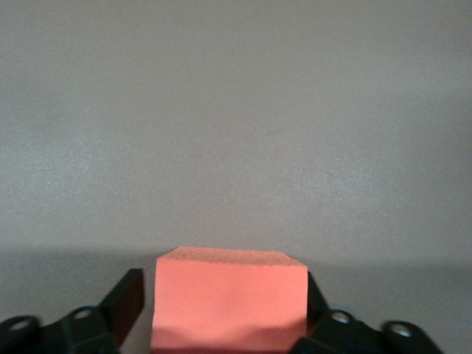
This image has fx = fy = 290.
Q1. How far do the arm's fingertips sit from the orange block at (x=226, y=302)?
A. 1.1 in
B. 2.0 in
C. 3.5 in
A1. B.

